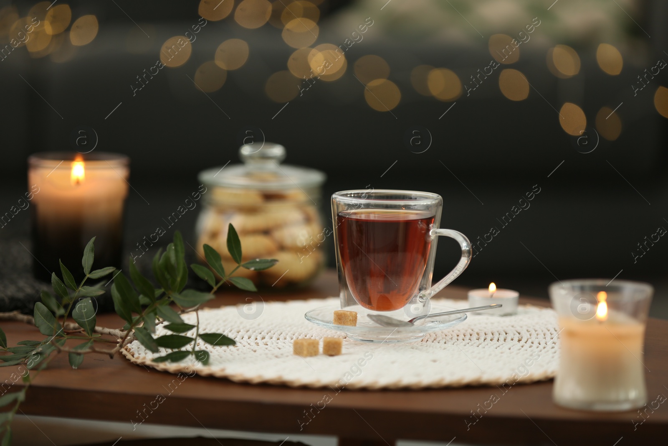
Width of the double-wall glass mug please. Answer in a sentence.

I'd estimate 11.5 cm.

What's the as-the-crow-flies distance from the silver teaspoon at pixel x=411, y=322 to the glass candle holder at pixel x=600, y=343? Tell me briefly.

Straight line: 21.1 cm.

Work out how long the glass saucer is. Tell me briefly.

Around 13.6 cm, longest side.

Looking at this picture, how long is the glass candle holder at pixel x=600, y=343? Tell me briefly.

around 9.2 cm

